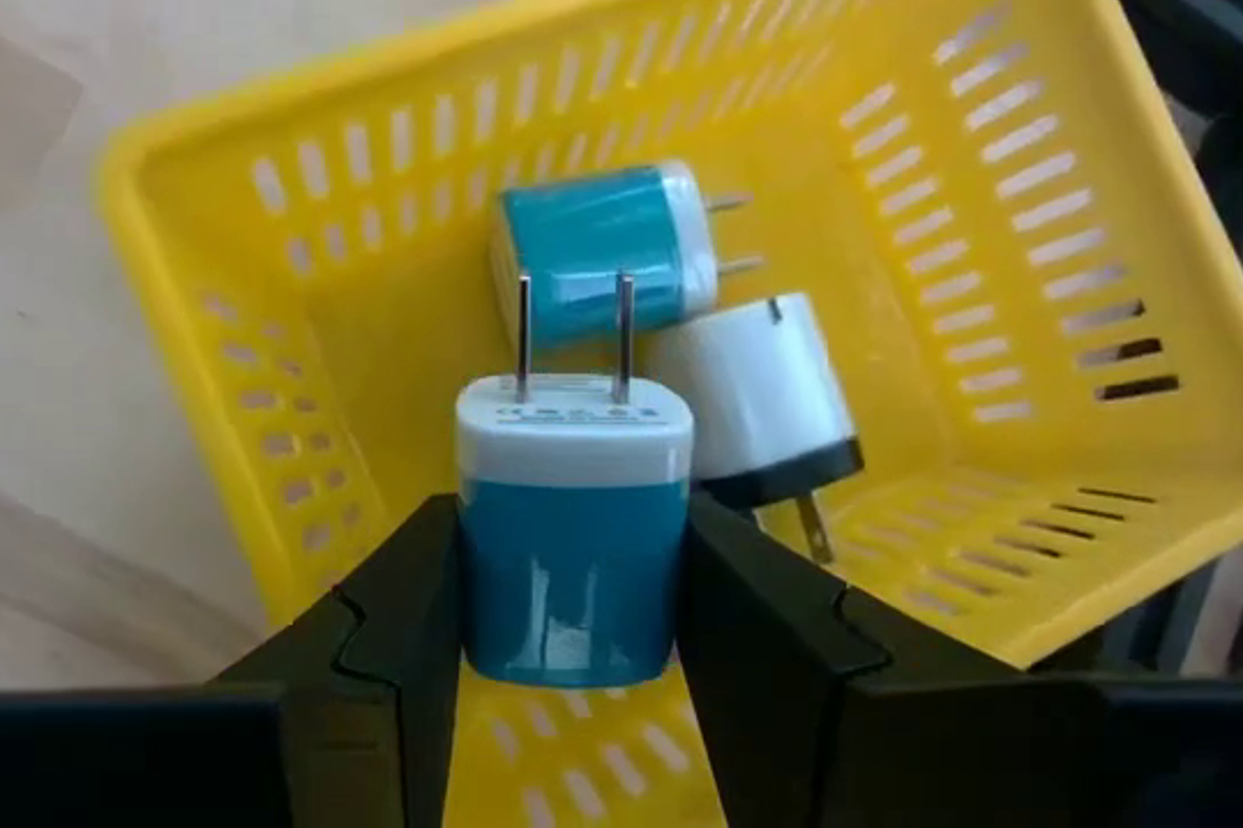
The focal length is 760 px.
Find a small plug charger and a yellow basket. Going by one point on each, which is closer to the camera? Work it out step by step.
Small plug charger: pixel (573, 439), depth ≈ 9.0 cm
Yellow basket: pixel (861, 144), depth ≈ 16.9 cm
Depths: 9.0 < 16.9
Answer: small plug charger
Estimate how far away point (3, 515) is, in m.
0.140
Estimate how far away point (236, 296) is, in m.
0.120
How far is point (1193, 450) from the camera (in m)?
0.134
